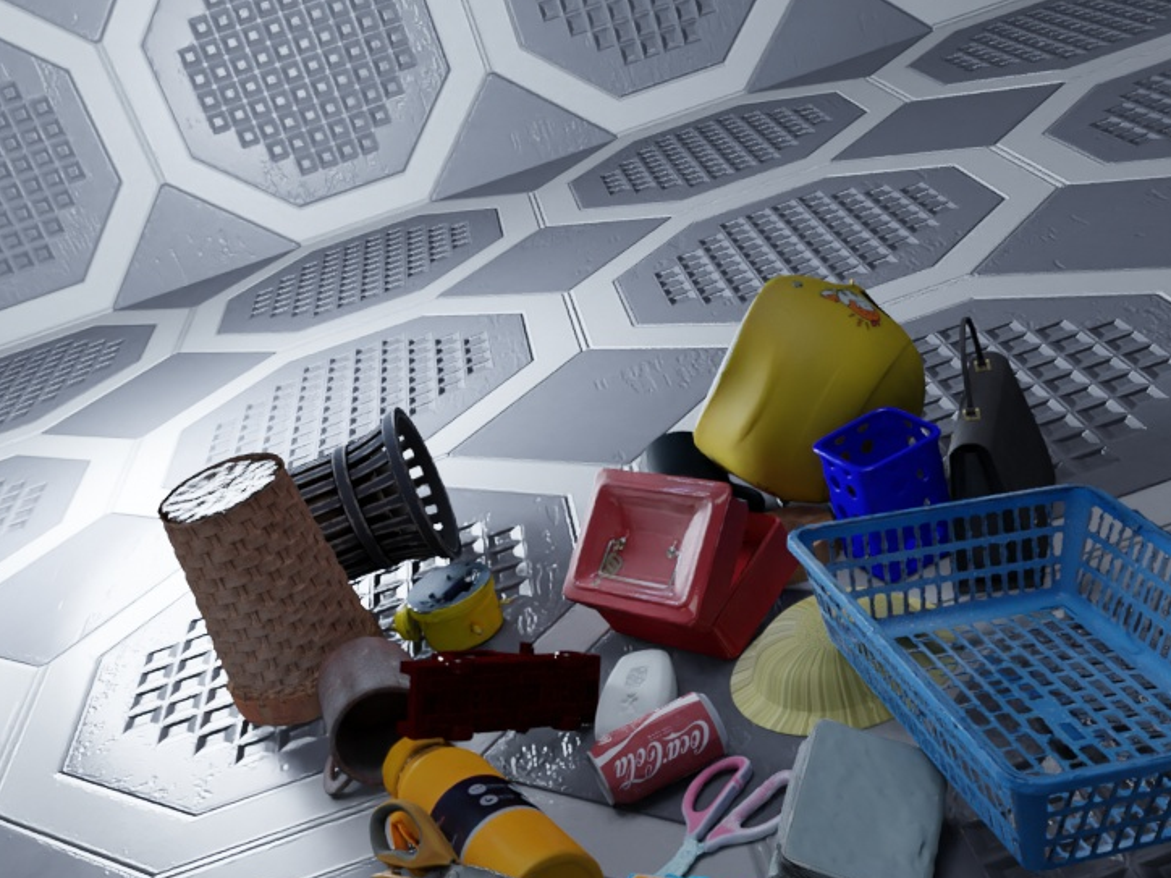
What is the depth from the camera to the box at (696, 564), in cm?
126.2
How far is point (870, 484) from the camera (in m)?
1.213
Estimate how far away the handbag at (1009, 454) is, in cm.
121.4
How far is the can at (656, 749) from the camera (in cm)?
109.3
